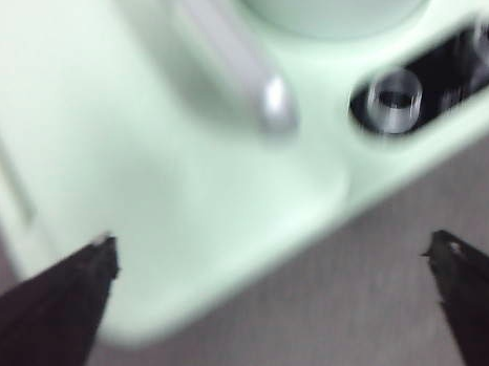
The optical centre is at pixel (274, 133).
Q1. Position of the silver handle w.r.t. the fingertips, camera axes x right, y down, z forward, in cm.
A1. (-1.0, -5.8, 11.9)

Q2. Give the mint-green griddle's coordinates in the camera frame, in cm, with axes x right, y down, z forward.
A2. (-10.5, -0.7, 28.1)

